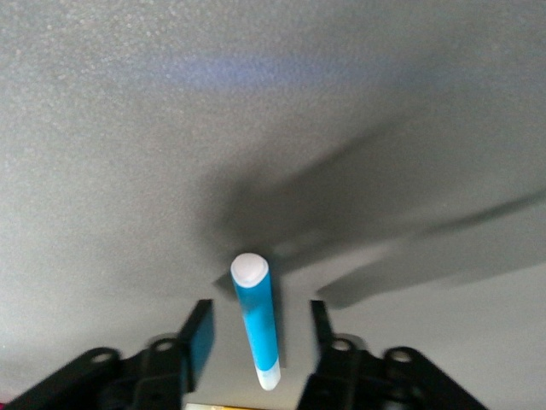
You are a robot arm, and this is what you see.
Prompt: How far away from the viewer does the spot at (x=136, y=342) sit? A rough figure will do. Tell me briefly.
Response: Somewhere near 20 cm.

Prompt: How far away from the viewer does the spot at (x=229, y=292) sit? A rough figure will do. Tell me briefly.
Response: Somewhere near 16 cm.

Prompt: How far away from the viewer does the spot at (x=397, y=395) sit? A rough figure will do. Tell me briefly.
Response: Somewhere near 10 cm.

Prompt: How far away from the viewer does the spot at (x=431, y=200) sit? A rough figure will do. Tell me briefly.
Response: Somewhere near 11 cm.

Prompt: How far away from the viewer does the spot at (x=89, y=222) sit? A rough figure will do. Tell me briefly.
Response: Somewhere near 13 cm.

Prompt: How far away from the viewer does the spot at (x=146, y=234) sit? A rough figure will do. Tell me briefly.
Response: Somewhere near 13 cm.

